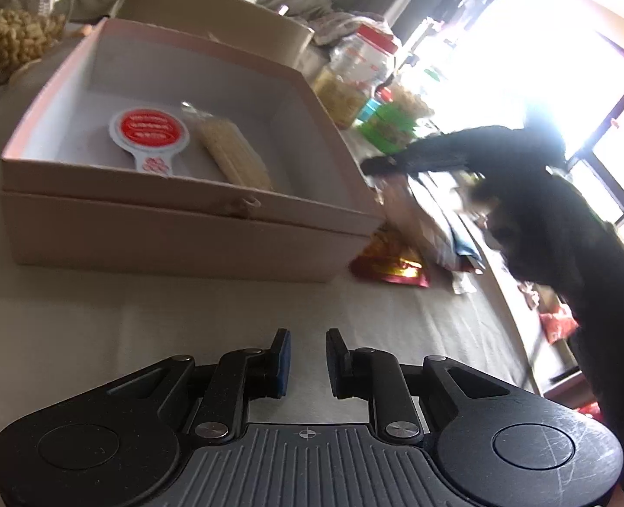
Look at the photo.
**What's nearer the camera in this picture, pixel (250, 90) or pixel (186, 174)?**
pixel (186, 174)

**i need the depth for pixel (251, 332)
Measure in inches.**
around 6.8 inches

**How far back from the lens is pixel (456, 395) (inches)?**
around 2.7 inches

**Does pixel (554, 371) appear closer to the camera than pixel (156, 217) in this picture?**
no

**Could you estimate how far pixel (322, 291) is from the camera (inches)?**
around 8.7 inches

